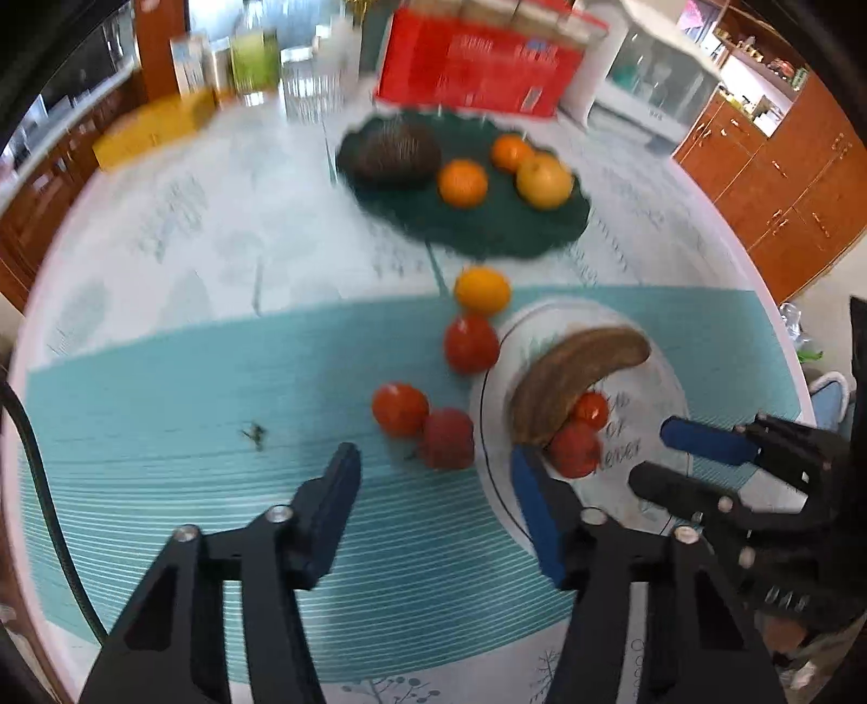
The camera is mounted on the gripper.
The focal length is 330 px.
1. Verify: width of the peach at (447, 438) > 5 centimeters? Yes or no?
no
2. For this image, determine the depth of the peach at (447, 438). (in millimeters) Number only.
157
